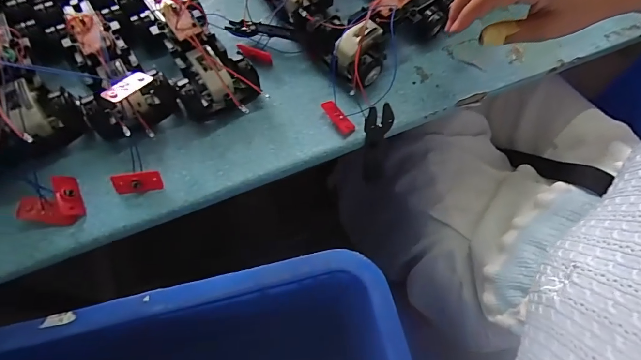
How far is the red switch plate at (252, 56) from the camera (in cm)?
35.5
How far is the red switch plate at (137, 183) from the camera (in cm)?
28.6
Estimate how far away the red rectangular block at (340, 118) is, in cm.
33.2
